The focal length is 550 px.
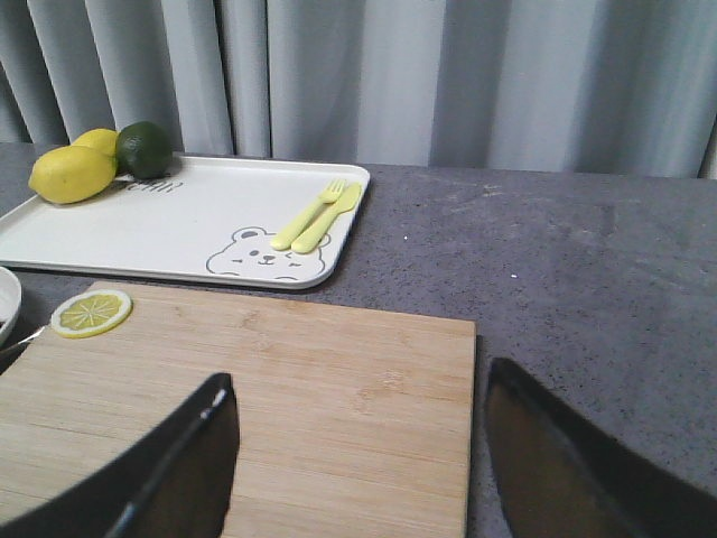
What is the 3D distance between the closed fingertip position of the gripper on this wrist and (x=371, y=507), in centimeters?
20.2

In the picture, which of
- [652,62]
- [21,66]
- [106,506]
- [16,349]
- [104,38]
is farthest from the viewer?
[21,66]

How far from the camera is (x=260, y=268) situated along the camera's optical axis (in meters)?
0.516

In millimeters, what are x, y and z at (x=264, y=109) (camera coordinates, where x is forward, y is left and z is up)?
(744, 121, 198)

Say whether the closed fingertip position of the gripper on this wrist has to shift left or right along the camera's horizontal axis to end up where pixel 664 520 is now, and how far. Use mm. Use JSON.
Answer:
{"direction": "right", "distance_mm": 31}

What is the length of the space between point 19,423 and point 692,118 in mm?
715

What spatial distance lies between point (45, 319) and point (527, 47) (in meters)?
0.580

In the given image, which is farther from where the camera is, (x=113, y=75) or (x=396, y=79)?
(x=113, y=75)

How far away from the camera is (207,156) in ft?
2.492

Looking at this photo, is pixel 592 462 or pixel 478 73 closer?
pixel 592 462

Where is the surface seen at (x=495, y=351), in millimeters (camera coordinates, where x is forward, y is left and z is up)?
(415, -106, -71)

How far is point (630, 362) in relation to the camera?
402 millimetres

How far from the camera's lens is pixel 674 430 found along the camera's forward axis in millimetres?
349

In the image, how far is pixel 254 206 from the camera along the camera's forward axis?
24.68 inches

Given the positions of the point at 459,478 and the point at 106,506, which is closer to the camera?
the point at 106,506

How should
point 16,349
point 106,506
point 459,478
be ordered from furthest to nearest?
point 16,349 → point 459,478 → point 106,506

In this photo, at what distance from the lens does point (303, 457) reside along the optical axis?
1.050 ft

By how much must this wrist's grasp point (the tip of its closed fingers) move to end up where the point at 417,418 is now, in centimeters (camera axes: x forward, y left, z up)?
(22.5, -3.6, -6.8)

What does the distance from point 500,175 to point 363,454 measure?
0.466 metres

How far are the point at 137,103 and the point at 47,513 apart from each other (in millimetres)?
800

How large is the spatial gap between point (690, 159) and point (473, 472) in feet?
1.749

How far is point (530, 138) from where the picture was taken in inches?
27.79

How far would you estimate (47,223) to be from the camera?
60.3 cm

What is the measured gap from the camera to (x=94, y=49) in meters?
0.787

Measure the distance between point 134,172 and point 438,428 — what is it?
1.668 feet

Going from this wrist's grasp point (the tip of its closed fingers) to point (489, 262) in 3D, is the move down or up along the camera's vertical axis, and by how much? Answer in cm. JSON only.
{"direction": "up", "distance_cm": 2.6}

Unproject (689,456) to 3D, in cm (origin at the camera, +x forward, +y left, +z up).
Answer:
(33.2, -20.0, -12.0)
